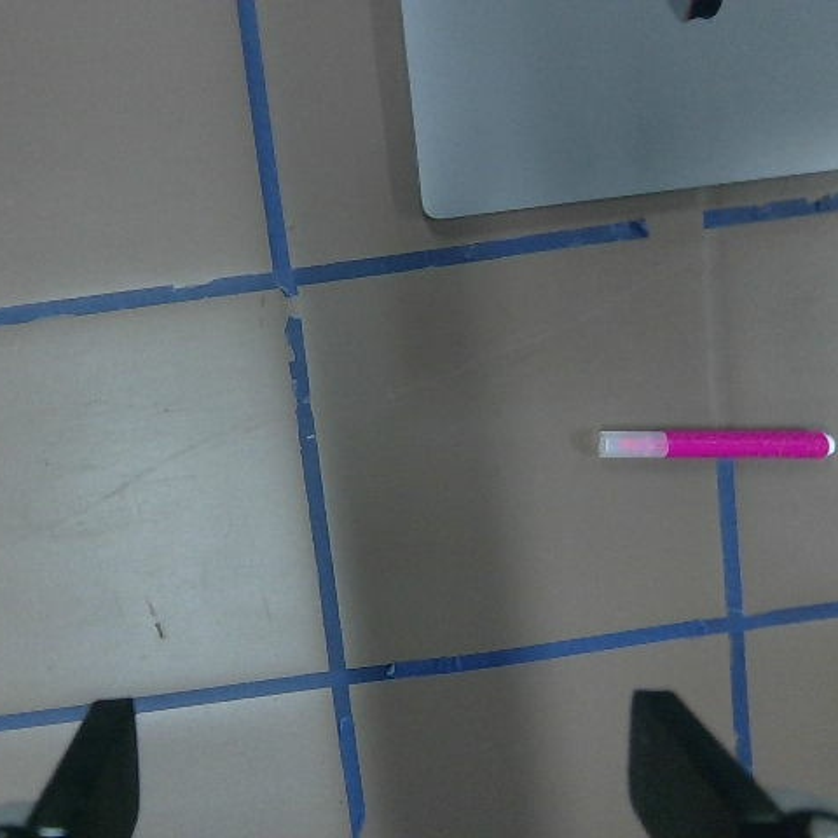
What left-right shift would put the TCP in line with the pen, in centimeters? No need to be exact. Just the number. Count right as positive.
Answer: +22
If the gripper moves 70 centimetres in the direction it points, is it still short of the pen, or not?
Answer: No.
